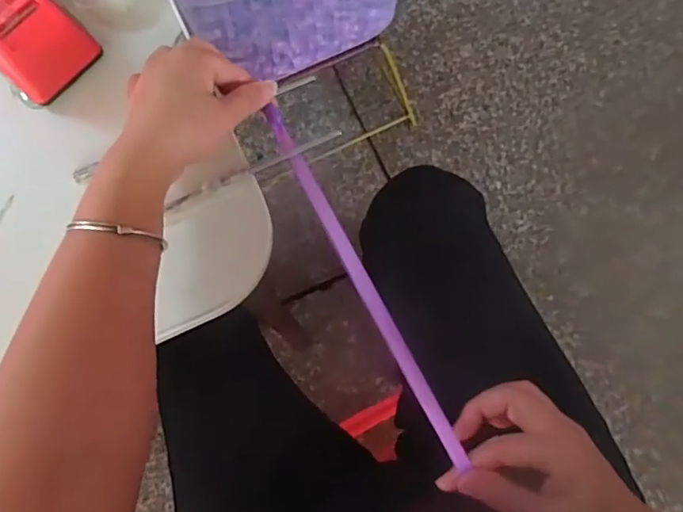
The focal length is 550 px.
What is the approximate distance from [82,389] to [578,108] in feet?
3.98

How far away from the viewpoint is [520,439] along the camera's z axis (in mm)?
326

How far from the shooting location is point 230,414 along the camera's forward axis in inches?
20.40

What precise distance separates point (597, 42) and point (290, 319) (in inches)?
36.65

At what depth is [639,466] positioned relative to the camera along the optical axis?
40.28 inches

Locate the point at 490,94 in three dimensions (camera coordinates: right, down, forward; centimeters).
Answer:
(32.8, -35.6, 120.4)

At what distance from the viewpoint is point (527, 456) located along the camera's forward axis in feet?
1.04

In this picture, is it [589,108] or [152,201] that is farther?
[589,108]

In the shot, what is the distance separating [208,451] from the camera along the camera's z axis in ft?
1.70

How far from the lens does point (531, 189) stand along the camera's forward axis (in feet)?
3.78

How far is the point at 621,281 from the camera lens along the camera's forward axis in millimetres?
1109

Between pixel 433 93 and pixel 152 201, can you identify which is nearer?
pixel 152 201

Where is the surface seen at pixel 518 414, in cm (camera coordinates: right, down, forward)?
(11.0, 9.8, 33.9)

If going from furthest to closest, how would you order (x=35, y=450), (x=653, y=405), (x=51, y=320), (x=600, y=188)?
1. (x=600, y=188)
2. (x=653, y=405)
3. (x=51, y=320)
4. (x=35, y=450)

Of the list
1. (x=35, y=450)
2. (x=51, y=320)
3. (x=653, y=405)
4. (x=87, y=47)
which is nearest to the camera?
(x=35, y=450)

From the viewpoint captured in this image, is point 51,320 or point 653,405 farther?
point 653,405

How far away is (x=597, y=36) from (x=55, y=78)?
122.8cm

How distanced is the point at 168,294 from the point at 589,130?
3.641 feet

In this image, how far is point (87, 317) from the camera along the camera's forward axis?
0.26 meters

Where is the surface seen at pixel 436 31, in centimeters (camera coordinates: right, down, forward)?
(22.0, -51.7, 125.5)

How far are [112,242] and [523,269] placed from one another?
97.0 cm

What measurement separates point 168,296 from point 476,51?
1.09m

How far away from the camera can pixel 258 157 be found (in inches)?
46.43
